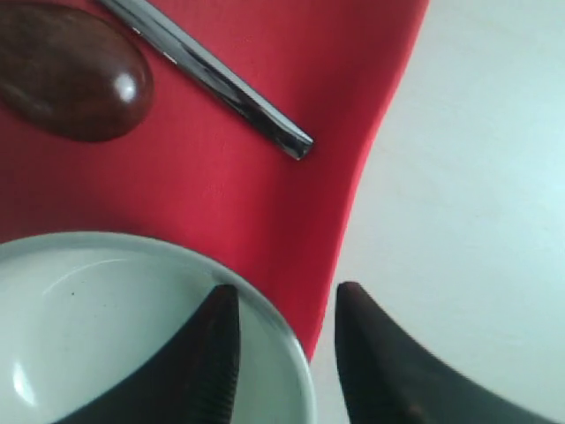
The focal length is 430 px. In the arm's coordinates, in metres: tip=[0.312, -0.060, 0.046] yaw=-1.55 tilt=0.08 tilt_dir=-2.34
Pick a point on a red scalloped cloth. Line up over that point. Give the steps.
Red scalloped cloth: at (221, 195)
Going straight down, the gripper lands at: (275, 226)
Gap right in the picture ≈ -0.021 m
Gap up in the picture ≈ 0.012 m
Picture right, in the arm's axes = (cos(yaw), sin(yaw)) = (cos(-1.55), sin(-1.55)) = (0.021, -1.000)
Picture up, in the arm's axes = (-sin(yaw), cos(yaw)) = (1.000, 0.021)
Move = gap right * picture right + gap up * picture up = -0.021 * (0.021, -1.000) + 0.012 * (1.000, 0.021) = (0.012, 0.021) m
Goal = tip + move = (0.312, -0.060) + (0.012, 0.021) = (0.324, -0.039) m
Distance to move = sqrt(0.012^2 + 0.021^2) = 0.024 m
Already lined up (within 0.02 m)? 0.024 >= 0.02, so no
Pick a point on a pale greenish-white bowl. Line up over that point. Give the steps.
Pale greenish-white bowl: at (106, 336)
Going straight down, the gripper lands at: (275, 226)
Gap right in the picture ≈ -0.064 m
Gap up in the picture ≈ -0.038 m
Picture right, in the arm's axes = (cos(yaw), sin(yaw)) = (cos(-1.55), sin(-1.55)) = (0.021, -1.000)
Picture up, in the arm's axes = (-sin(yaw), cos(yaw)) = (1.000, 0.021)
Move = gap right * picture right + gap up * picture up = -0.064 * (0.021, -1.000) + (-0.038) * (1.000, 0.021) = (-0.039, 0.063) m
Goal = tip + move = (0.312, -0.060) + (-0.039, 0.063) = (0.273, 0.003) m
Distance to move = sqrt((-0.039)^2 + 0.063^2) = 0.074 m
Already lined up (within 0.02 m)? 0.074 >= 0.02, so no
